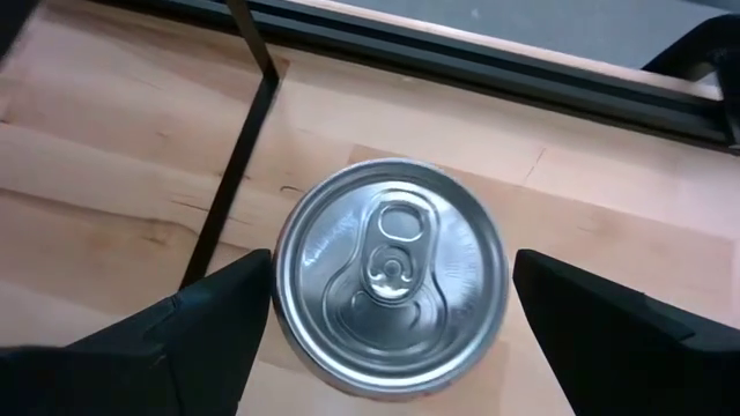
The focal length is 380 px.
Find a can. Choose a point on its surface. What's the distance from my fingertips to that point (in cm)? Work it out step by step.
Where the fingertips would meet: at (404, 268), depth: about 10.9 cm
Can: at (391, 284), depth: about 8.7 cm
Forward = object depth - fingertip depth = 8.7 - 10.9 = -2.2 cm
Right of the fingertips: about -0.5 cm
Down from the fingertips: about 0.0 cm
Total distance = sqrt(forward^2 + right^2 + down^2) = sqrt((-2.2)^2 + (-0.5)^2 + 0.0^2) = 2.3 cm
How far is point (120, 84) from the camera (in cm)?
23.8
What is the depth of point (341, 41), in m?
0.224
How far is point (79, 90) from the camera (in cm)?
23.7
